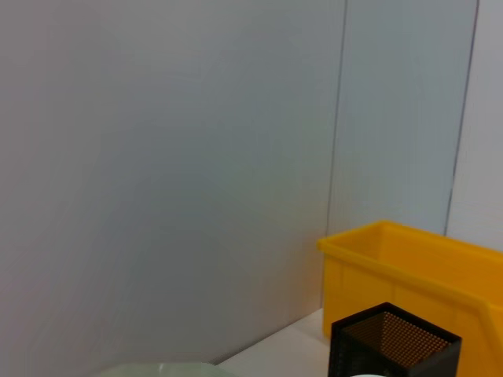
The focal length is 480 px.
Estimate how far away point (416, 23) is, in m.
0.691
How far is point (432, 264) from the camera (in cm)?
58.9
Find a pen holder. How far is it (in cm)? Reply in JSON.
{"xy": [392, 345], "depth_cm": 42.6}
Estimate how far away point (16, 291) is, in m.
0.346
